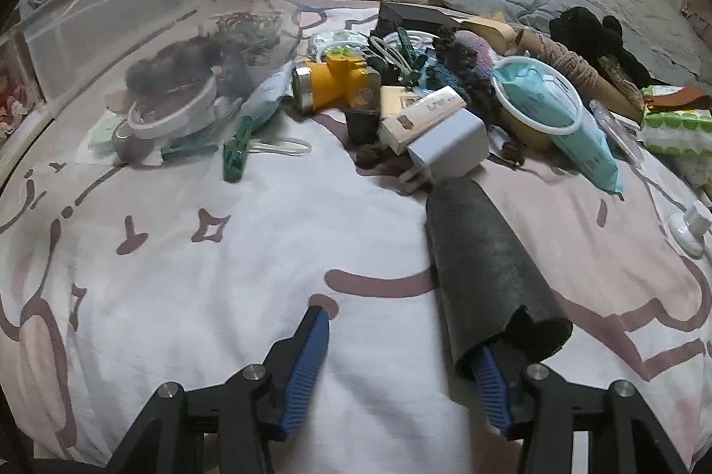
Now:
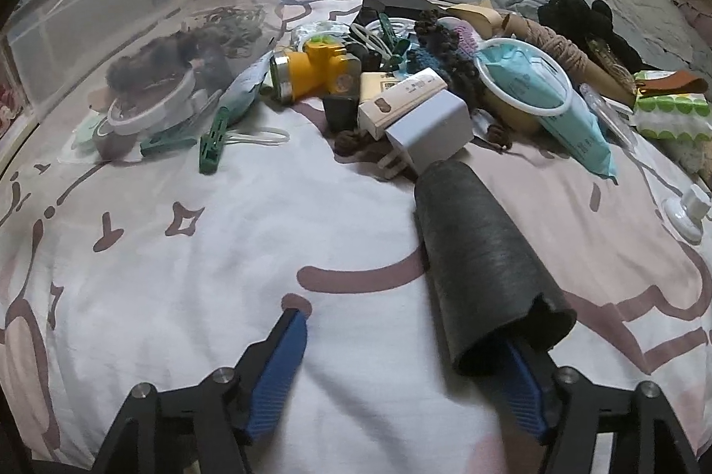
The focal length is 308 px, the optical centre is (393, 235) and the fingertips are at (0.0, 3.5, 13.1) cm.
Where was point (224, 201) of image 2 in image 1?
[249, 209]
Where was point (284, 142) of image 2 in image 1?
[306, 153]
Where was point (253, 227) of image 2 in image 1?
[280, 236]
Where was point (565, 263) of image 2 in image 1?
[573, 276]
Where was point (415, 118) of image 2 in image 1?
[436, 135]
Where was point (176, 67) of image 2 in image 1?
[196, 72]
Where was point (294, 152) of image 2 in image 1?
[316, 163]
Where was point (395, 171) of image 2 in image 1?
[416, 185]
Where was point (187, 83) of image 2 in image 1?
[209, 90]
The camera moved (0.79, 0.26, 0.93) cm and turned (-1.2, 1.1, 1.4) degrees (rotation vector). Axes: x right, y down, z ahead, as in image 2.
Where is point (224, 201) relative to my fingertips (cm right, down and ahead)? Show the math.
Match in image 1: (249, 209)
Lens distortion: too large to triangulate
Estimated depth ~ 15.0 cm
Right of the camera ~ -9.3 cm
Down from the camera ~ -1.9 cm
Offset = (right, down, depth) - fingertips = (-9.3, -1.9, 15.0) - (0.0, 3.5, 13.1) = (-9.3, -5.4, 1.9) cm
Would the fingertips close on that exact spot? no
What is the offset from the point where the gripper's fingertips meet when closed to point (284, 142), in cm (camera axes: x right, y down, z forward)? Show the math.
Match in image 1: (306, 153)
Lens distortion: too large to triangulate
Estimated depth ~ 19.5 cm
Right of the camera ~ -7.5 cm
Down from the camera ~ -6.4 cm
Offset = (right, down, depth) - fingertips = (-7.5, -6.4, 19.5) - (0.0, 3.5, 13.1) = (-7.5, -9.9, 6.4) cm
Would the fingertips close on that exact spot? no
